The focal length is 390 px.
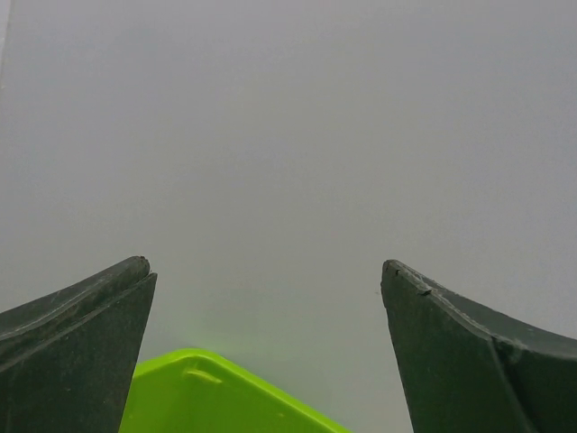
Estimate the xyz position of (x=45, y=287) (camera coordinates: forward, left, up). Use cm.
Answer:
(49.2, 31.5, -9.2)

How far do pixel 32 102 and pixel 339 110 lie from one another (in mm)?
370

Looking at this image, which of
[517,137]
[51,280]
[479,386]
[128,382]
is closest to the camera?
[479,386]

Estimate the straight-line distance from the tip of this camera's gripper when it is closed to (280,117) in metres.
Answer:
0.343

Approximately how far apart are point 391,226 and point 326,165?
10.7cm

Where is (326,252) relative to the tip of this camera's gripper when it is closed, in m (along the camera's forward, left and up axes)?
(0.335, -0.056, -0.025)

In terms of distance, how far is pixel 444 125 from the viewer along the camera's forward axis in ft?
1.452

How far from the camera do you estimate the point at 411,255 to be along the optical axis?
1.553ft

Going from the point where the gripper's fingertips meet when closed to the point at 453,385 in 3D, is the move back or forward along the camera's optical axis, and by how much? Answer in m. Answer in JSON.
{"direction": "back", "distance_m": 0.062}

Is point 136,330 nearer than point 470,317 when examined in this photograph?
No

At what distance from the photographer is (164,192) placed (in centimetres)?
48.1

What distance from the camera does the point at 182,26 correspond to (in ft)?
1.481

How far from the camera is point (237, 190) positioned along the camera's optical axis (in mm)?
480

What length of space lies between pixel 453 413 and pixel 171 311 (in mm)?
465

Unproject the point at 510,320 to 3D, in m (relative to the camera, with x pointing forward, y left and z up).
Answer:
(0.087, -0.049, -0.023)

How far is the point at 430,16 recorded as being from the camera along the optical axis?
427mm

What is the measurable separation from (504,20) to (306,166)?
0.854 ft

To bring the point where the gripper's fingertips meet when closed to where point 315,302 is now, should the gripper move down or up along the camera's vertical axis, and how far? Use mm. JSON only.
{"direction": "down", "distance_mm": 90}

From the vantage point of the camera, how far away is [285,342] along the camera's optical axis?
50.4cm

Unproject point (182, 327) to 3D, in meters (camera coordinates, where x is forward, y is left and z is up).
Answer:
(0.506, 0.139, -0.145)

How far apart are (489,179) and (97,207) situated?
0.469 metres

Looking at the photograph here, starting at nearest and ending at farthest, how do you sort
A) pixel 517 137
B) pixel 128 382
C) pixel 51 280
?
pixel 128 382, pixel 517 137, pixel 51 280

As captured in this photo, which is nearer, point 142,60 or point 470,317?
point 470,317

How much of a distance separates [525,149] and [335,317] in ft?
0.958

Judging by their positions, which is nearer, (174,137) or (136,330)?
(136,330)

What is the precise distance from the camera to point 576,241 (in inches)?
17.52

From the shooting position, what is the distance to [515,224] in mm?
452
